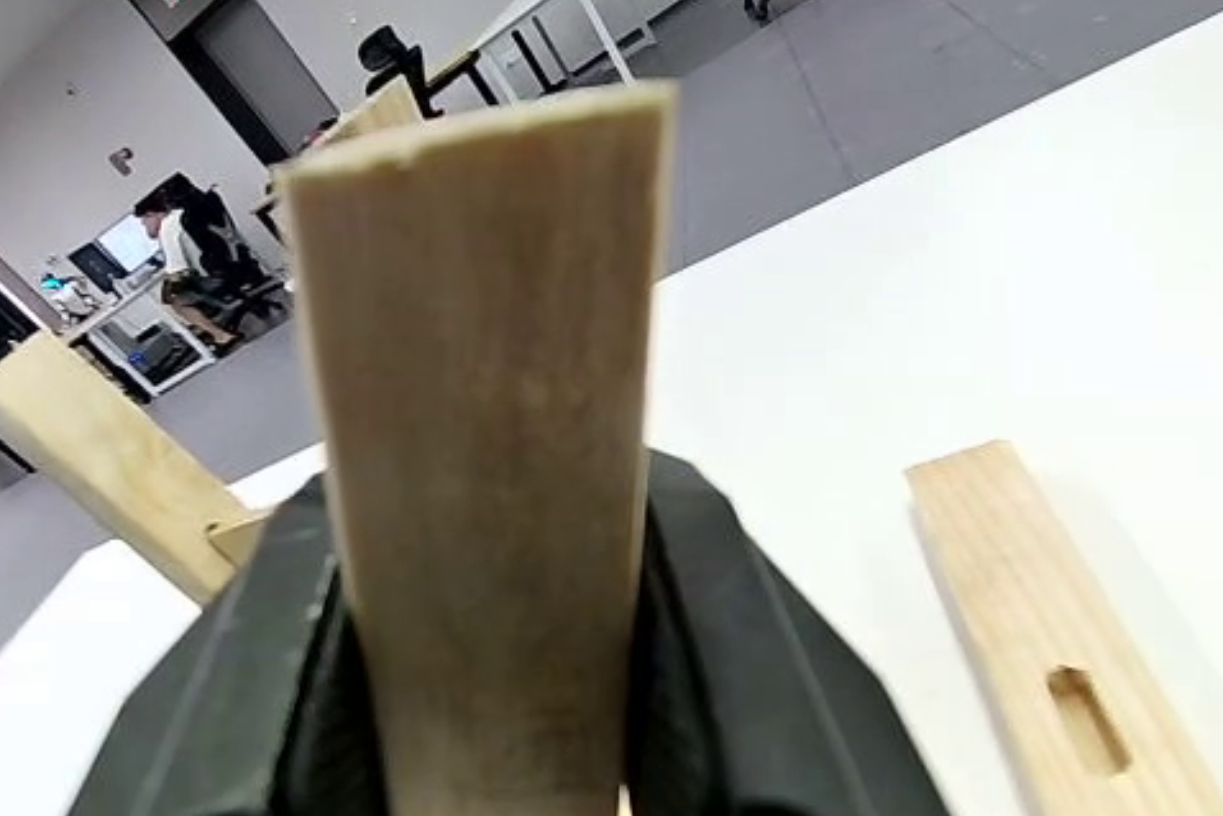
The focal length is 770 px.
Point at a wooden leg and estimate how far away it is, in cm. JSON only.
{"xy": [479, 249], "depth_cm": 5.3}
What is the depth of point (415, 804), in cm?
7.3
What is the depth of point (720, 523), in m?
0.07
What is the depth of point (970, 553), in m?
0.25
